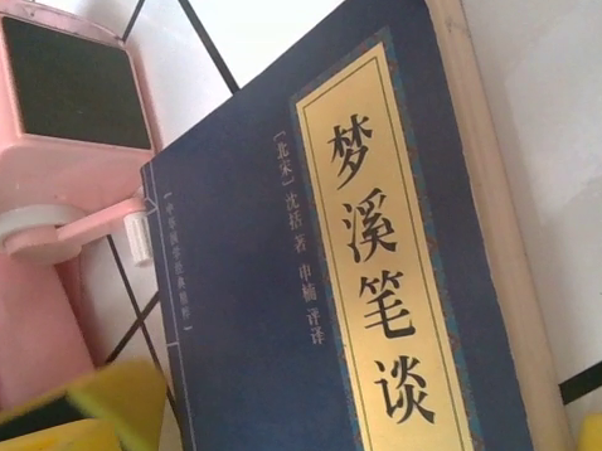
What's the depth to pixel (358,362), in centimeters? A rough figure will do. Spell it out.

Eleven centimetres

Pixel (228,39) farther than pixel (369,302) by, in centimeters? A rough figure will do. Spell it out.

Six centimetres

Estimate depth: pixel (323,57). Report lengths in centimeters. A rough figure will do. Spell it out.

Twelve centimetres

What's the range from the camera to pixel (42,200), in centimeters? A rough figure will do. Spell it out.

Nineteen centimetres

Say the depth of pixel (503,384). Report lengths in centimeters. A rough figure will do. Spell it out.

Nine centimetres

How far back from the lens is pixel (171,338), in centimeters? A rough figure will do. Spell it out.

Seventeen centimetres

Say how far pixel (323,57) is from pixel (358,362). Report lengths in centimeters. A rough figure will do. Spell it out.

Seven centimetres

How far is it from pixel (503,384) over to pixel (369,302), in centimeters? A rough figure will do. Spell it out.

Three centimetres

